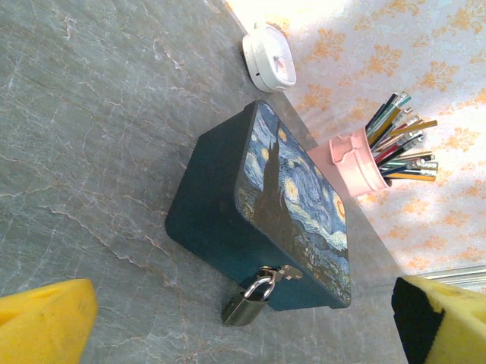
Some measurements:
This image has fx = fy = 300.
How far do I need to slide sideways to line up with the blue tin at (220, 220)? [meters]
0.015 metres left
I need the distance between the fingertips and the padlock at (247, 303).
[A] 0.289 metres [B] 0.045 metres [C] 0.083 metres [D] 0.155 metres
D
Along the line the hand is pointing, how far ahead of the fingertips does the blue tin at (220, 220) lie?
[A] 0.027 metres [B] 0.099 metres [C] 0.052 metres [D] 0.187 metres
B
